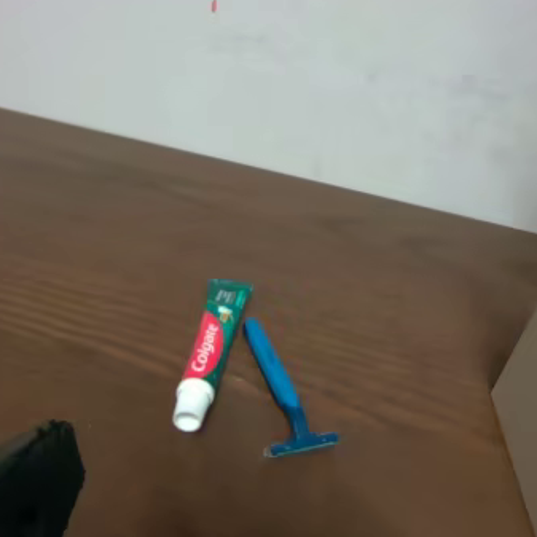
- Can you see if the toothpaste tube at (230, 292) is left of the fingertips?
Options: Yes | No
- Yes
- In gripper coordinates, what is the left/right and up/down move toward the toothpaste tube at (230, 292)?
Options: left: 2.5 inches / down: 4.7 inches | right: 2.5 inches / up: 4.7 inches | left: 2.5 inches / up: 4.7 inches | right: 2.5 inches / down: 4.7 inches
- left: 2.5 inches / down: 4.7 inches
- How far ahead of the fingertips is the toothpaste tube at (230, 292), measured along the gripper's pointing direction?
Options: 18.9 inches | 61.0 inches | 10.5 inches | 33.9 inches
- 10.5 inches
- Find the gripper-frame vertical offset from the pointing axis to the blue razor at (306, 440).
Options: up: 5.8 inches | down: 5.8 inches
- down: 5.8 inches
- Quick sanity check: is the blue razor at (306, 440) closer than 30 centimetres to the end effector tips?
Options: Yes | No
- Yes
